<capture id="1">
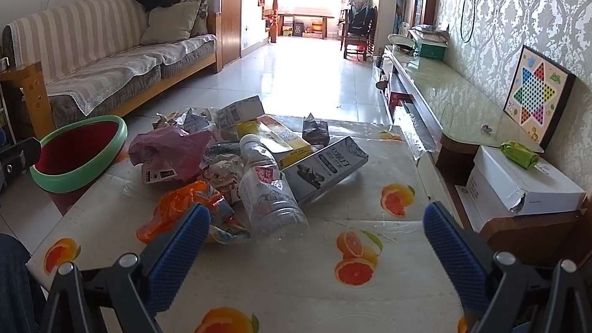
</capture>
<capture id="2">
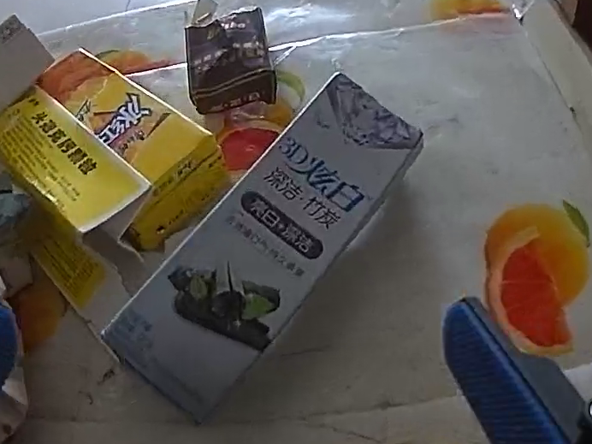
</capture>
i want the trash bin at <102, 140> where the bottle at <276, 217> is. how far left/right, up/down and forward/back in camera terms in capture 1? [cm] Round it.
46 right / 6 down / 22 back

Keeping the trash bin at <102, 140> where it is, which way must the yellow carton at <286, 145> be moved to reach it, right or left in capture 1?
left

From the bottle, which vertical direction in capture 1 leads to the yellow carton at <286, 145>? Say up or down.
up

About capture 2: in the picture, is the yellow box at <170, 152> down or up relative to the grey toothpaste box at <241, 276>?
up

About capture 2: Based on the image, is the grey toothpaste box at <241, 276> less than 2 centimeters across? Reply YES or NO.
NO.

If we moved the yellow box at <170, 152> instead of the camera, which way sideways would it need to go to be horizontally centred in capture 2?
right

